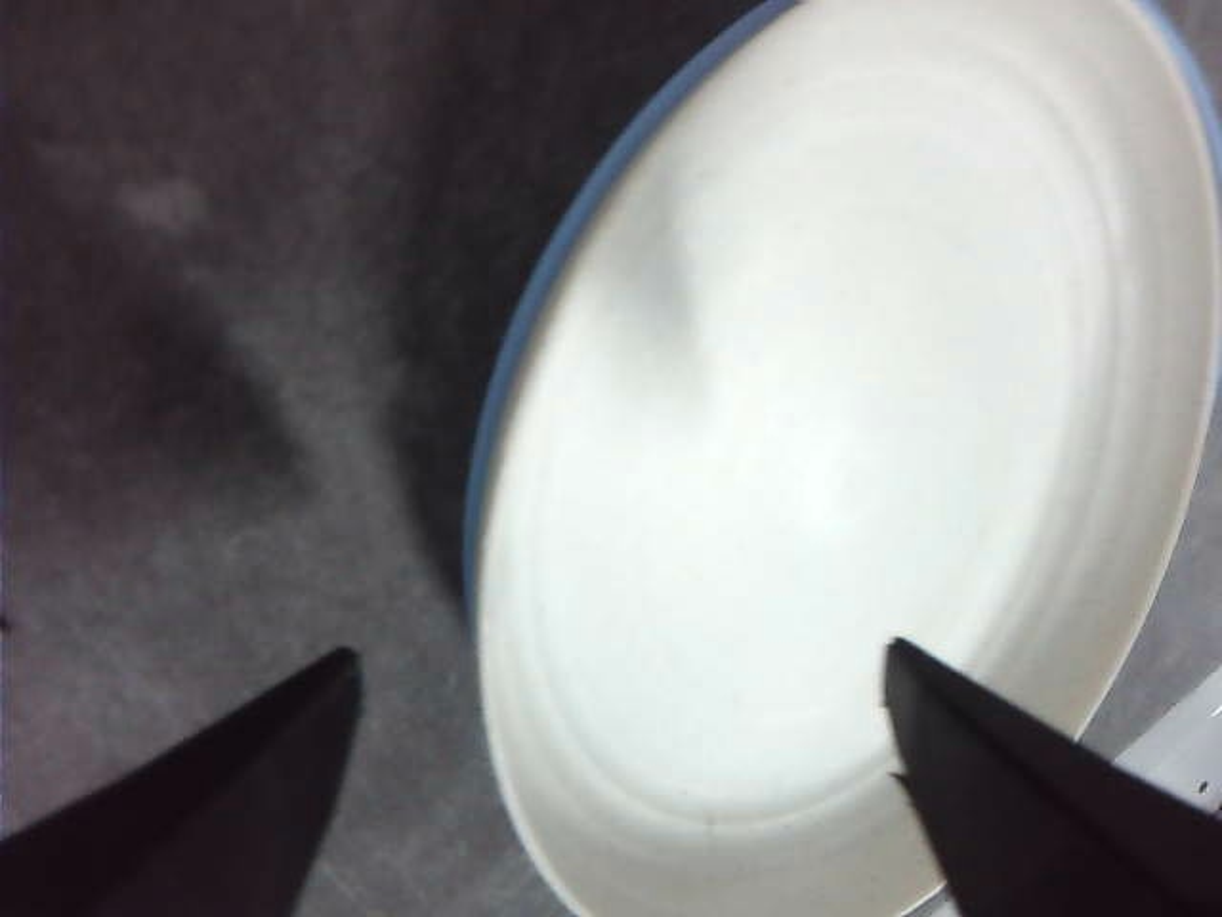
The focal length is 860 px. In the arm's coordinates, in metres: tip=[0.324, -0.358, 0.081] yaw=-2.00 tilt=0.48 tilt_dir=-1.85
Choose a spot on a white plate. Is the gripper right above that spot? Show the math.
White plate: pixel (841, 442)
Where the gripper would land: (527, 565)
Offset right in the image ≈ 0.075 m
Offset up in the image ≈ 0.012 m
Image right, in the arm's axes = (cos(yaw), sin(yaw)) = (cos(-2.00), sin(-2.00)) = (-0.416, -0.909)
Image up, in the arm's axes = (-sin(yaw), cos(yaw)) = (0.909, -0.416)
Move = offset right × image right + offset up × image up = 0.075 × (-0.416, -0.909) + 0.012 × (0.909, -0.416) = (-0.020, -0.073) m
New position = tip + move = (0.324, -0.358) + (-0.020, -0.073) = (0.304, -0.431) m
Length of the move = √((-0.020)² + (-0.073)²) = 0.076 m
Lined up (within 0.02 m)? 0.076 ≥ 0.02, so no
